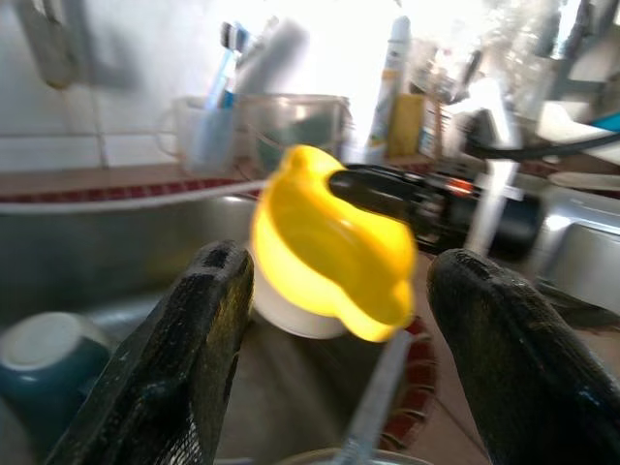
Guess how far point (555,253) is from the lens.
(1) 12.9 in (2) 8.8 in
(2) 8.8 in

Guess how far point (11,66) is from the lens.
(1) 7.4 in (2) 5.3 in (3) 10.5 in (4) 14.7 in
(4) 14.7 in

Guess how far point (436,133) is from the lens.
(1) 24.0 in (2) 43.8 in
(1) 24.0 in

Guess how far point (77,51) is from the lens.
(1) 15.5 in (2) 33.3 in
(1) 15.5 in

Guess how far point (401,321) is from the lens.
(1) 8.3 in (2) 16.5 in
(1) 8.3 in

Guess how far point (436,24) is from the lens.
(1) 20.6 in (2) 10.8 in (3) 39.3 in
(1) 20.6 in

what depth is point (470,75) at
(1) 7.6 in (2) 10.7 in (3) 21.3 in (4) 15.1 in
(3) 21.3 in

